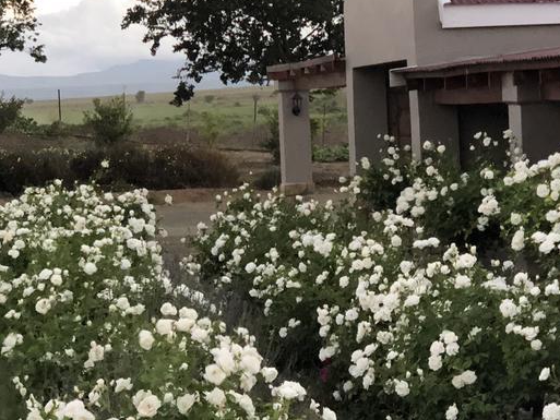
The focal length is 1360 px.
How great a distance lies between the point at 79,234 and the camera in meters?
11.0

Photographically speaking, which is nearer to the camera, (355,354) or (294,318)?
(355,354)

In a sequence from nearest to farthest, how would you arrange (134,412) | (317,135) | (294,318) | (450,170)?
1. (134,412)
2. (294,318)
3. (450,170)
4. (317,135)

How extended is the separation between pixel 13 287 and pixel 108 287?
0.85 metres

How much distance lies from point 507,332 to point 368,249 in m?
2.68

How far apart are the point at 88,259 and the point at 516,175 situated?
11.1 ft

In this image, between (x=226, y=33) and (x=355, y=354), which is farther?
(x=226, y=33)

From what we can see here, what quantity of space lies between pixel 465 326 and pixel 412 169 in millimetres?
7002

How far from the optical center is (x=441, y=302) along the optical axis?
23.4ft

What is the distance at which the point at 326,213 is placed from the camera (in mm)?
12358

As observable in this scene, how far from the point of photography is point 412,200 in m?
12.5

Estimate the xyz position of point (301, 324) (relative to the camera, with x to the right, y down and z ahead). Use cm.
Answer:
(16, 83, 991)

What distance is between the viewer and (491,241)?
12.1m

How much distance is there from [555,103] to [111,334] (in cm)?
646

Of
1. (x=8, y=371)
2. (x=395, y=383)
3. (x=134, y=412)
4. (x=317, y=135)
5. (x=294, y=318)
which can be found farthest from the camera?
(x=317, y=135)

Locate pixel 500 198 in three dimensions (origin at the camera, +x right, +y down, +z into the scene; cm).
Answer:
(188, -10, 1145)

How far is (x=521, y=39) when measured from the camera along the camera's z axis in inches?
592

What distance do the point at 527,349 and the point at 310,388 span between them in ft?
10.4

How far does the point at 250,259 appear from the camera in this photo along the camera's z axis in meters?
11.9

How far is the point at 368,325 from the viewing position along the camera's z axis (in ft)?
24.4

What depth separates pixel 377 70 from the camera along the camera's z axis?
1956 cm

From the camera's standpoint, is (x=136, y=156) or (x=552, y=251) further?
(x=136, y=156)

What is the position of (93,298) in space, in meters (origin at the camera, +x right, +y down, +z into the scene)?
(-1.13, 0.54, 8.44)
